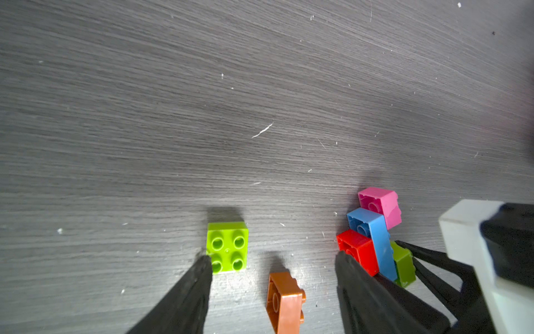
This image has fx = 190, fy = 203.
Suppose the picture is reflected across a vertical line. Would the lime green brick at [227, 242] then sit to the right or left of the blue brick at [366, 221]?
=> Right.
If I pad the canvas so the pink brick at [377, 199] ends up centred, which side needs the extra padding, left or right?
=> Right.
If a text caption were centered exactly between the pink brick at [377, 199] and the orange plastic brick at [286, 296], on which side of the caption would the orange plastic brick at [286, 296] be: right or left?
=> Left.
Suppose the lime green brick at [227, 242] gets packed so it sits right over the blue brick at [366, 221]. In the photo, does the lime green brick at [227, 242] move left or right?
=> Right.
